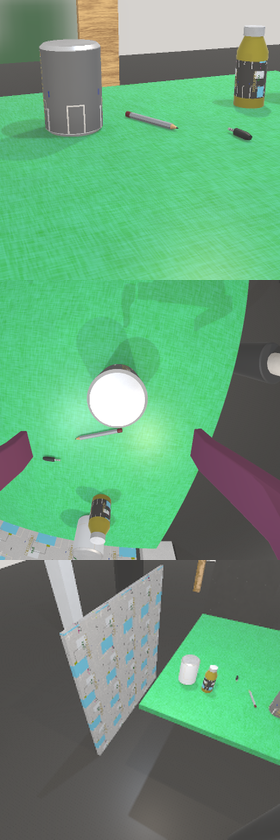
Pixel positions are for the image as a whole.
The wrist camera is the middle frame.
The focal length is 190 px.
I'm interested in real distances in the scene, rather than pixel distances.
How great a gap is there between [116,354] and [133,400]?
124mm

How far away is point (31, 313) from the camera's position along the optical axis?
255 mm

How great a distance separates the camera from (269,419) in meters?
1.178

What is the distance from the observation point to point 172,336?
0.980ft

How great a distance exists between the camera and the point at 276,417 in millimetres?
1181

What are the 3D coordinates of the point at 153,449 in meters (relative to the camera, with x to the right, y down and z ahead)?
(0.027, 0.060, 0.372)

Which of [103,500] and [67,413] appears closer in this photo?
[67,413]

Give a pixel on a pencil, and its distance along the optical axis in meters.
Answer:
[99,434], 0.341 meters

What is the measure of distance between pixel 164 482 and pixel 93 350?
0.313 m

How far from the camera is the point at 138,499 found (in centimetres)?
41.8

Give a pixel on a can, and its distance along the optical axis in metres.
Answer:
(117,396), 0.216 metres

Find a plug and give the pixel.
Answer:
(50, 459)

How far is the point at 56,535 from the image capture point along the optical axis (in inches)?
17.94

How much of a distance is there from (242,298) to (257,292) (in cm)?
100.2

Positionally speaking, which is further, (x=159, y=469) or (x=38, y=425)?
(x=159, y=469)

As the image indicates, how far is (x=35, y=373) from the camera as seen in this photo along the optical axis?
0.969 feet

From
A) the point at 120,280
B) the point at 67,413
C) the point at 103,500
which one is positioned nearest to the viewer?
the point at 120,280

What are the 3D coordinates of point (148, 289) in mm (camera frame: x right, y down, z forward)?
(19, -223, 265)

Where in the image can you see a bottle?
(99,518)

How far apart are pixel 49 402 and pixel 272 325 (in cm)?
138.9

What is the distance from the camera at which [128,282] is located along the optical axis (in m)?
0.257
